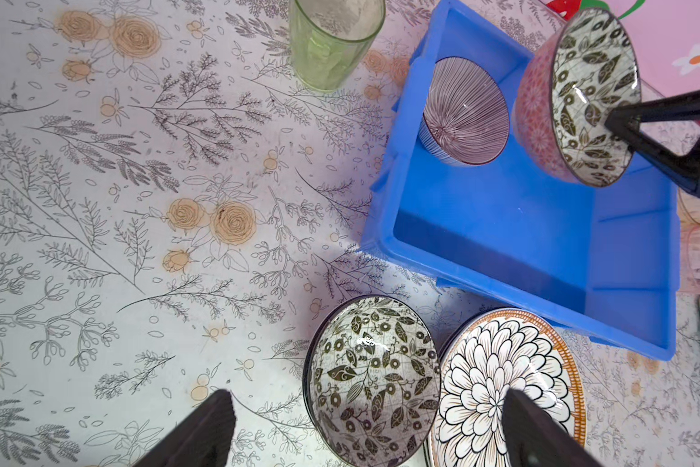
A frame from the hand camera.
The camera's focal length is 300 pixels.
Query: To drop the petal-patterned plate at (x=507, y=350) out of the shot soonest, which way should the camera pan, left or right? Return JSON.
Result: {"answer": "left"}
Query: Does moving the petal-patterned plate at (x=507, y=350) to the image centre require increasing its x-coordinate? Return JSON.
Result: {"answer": "no"}
